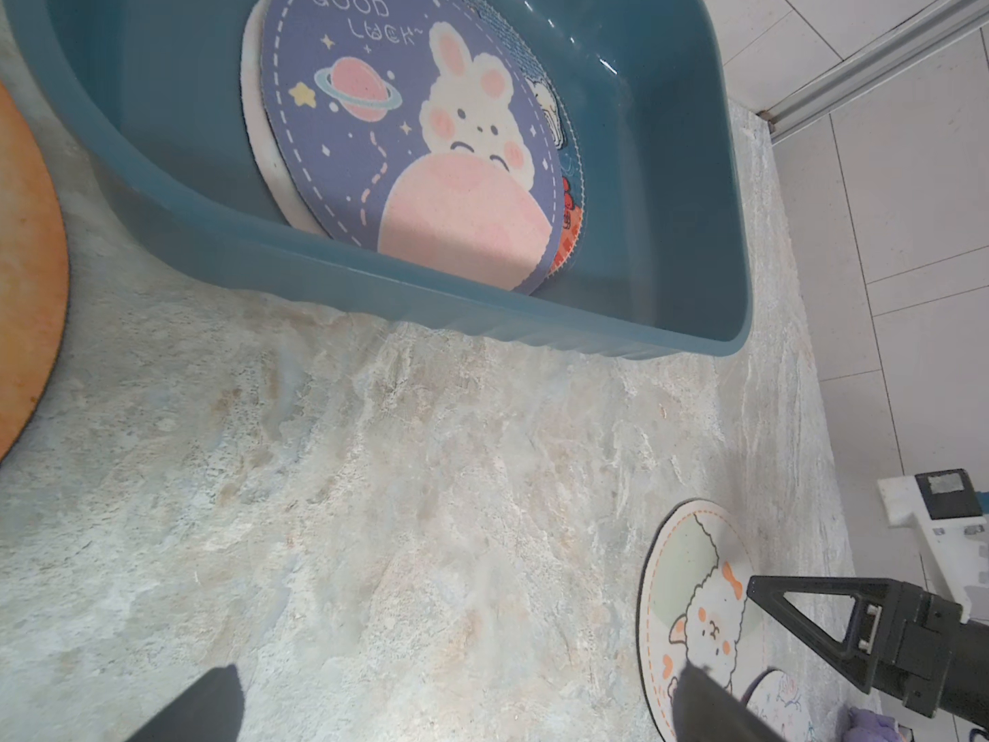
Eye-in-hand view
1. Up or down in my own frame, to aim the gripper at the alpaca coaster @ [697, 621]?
down
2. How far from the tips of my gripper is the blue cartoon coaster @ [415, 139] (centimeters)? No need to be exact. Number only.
22
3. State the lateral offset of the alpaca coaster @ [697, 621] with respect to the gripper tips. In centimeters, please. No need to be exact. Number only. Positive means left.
-17
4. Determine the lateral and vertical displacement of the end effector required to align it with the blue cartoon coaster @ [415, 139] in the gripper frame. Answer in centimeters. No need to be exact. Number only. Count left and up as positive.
[2, 10]
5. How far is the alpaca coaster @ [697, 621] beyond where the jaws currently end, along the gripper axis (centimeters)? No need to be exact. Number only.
17
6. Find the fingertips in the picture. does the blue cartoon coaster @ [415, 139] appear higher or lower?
higher
